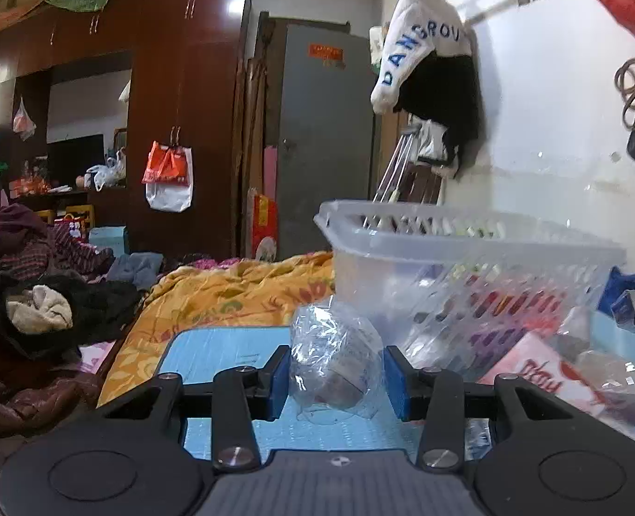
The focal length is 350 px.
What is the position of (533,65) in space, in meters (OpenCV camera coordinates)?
(0.730, -0.681, 0.888)

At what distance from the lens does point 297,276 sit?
3.813 feet

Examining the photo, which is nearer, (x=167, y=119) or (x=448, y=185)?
(x=448, y=185)

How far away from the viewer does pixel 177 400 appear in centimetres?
8.5

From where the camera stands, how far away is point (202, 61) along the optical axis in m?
1.985

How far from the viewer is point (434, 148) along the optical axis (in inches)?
54.70

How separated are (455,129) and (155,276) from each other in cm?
129.4

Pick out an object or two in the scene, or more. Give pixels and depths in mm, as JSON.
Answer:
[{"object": "white cloth", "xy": [419, 45], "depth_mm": 1060}, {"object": "pink-and-white box", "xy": [549, 375], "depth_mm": 151}, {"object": "blue desk", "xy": [216, 354], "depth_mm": 297}, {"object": "orange notice", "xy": [326, 53], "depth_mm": 2387}]

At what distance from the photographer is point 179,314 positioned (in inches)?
36.77

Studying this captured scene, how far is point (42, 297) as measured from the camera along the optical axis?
0.628 meters

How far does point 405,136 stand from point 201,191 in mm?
1361

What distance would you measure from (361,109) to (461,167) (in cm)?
143.3

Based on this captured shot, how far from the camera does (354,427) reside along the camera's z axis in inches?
8.41

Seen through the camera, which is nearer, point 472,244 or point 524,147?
point 472,244

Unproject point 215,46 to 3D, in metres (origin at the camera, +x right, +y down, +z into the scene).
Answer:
(-0.710, -1.442, 1.972)

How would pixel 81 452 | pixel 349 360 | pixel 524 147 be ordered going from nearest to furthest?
1. pixel 81 452
2. pixel 349 360
3. pixel 524 147

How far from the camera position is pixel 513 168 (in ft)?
3.521

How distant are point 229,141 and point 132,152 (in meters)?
0.698
